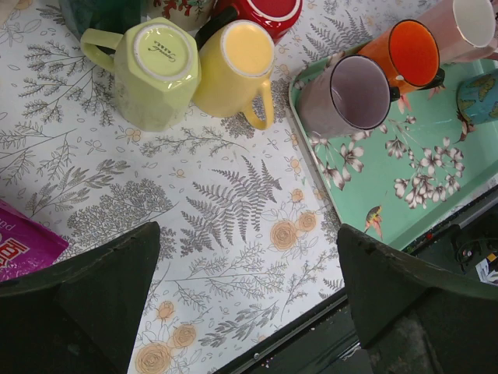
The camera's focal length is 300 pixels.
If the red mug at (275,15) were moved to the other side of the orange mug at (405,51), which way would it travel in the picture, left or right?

Right.

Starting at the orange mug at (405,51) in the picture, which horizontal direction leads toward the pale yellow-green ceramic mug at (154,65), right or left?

Left.

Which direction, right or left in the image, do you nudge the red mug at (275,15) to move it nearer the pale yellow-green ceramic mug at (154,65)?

Left.

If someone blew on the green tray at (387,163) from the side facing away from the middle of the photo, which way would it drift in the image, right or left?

Left.

